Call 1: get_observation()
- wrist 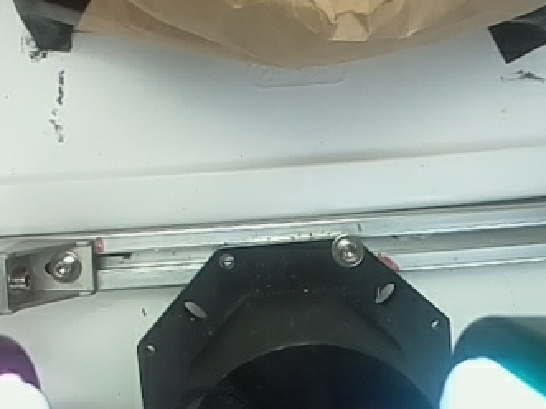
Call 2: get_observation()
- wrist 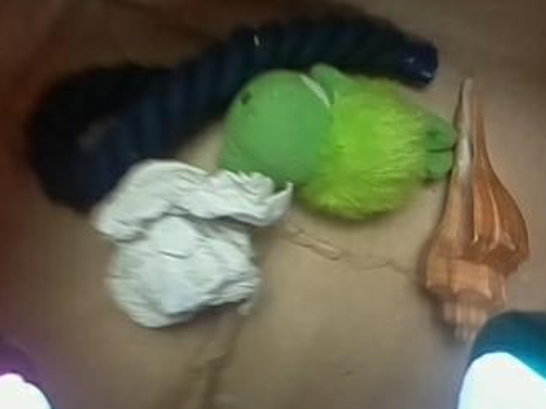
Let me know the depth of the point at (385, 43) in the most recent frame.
19.0 cm
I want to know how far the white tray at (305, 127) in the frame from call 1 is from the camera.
28.3 cm
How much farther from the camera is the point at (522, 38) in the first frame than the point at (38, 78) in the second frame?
8.5 cm
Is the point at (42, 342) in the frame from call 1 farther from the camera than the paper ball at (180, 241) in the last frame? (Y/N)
Y
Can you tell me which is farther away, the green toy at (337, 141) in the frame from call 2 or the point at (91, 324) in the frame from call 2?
the point at (91, 324) in the frame from call 2
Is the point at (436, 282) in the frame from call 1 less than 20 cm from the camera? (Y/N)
N
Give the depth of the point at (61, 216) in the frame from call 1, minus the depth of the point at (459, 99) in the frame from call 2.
7.3 cm
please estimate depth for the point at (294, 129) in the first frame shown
28.3 cm
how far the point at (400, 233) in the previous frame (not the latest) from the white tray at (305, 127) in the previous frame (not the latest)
7.3 cm
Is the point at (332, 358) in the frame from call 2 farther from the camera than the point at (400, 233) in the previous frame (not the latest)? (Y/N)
N
